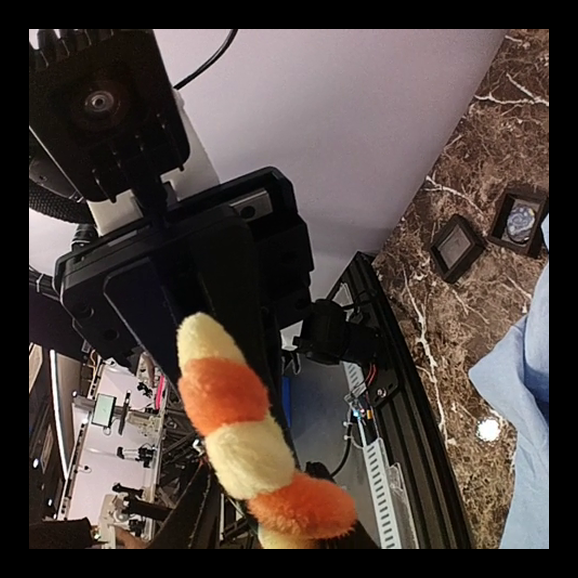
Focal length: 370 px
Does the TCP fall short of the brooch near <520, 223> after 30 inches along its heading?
No.

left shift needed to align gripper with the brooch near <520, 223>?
No.

